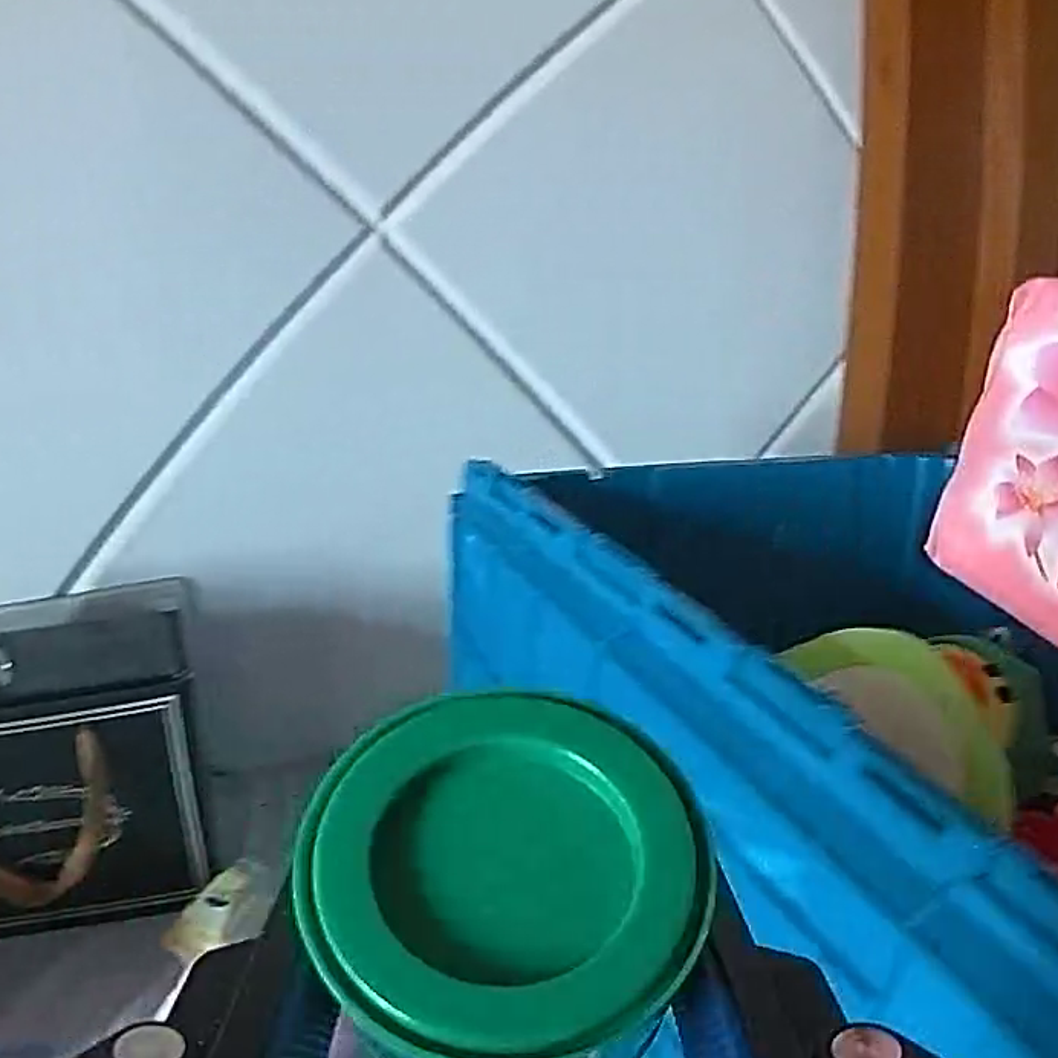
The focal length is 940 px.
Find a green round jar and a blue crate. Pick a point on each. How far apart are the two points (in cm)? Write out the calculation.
Green round jar: at (503, 884), depth ≈ 8.8 cm
Blue crate: at (649, 595), depth ≈ 33.6 cm
Gap in the image plane ≈ 6.6 cm
Depth gap = 33.6 − 8.8 = 24.8 cm
Total distance = √(gap in the image plane² + depth gap²) = √(6.6² + 24.8²) = 25.7 cm
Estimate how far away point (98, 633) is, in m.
0.58
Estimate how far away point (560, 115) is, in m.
0.65
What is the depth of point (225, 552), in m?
0.68
